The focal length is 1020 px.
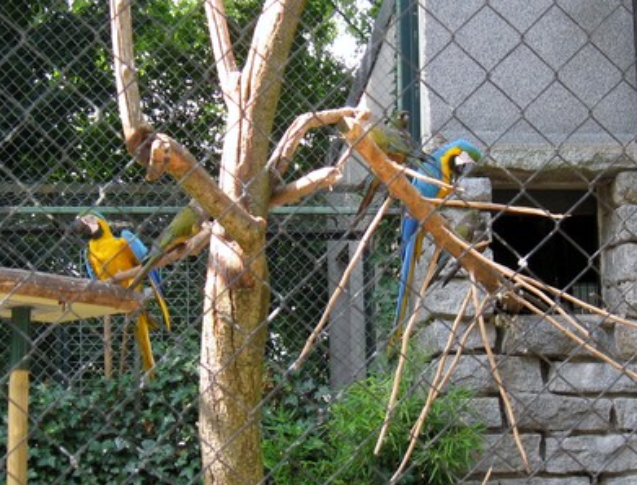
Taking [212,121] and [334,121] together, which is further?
[212,121]

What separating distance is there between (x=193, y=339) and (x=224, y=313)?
261 centimetres

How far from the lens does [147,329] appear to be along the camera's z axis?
4621 millimetres

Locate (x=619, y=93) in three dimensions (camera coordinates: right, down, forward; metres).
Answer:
(1.39, -0.69, 4.74)

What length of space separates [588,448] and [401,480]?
2.83 feet

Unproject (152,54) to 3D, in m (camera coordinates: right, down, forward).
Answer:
(-0.97, -1.09, 5.91)

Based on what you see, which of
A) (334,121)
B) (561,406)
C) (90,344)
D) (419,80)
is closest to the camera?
(419,80)

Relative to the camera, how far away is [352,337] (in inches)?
214

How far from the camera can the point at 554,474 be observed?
448cm

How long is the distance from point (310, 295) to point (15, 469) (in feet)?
11.3

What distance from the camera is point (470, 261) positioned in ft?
9.21

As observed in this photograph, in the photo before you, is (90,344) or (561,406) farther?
(90,344)

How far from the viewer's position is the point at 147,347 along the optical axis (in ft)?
14.8

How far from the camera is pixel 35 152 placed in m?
5.88

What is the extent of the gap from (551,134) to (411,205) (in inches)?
89.5

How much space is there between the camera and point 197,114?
5628 mm

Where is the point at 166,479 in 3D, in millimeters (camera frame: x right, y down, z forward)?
(-712, 1112, 4822)

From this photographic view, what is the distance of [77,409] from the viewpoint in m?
5.02

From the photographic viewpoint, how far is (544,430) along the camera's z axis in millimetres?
4466

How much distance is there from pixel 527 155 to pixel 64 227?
2.30 m

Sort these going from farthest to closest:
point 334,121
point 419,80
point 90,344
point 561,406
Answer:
point 90,344 → point 561,406 → point 334,121 → point 419,80

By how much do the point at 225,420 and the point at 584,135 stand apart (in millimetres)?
2621

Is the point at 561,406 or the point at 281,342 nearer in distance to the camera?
the point at 561,406
